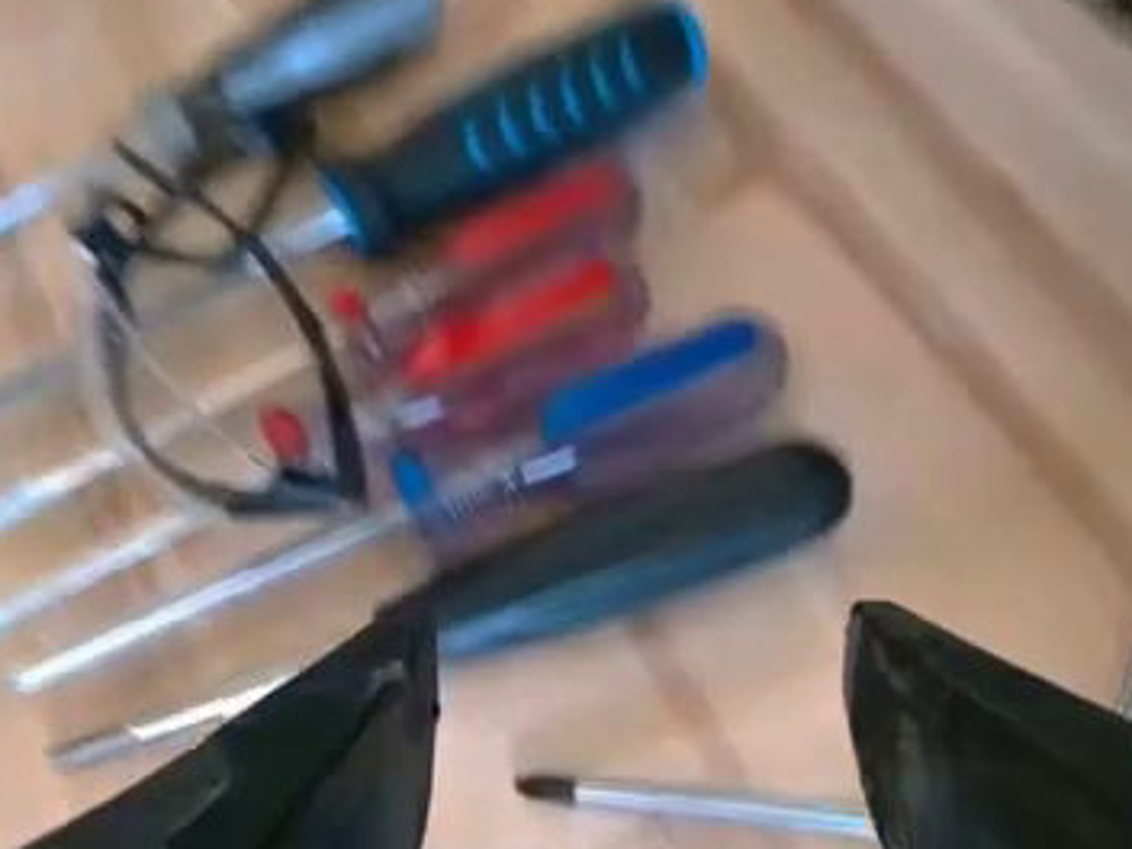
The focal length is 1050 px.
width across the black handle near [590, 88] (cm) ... 3.0
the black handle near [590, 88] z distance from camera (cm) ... 29.8
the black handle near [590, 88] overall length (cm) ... 11.8
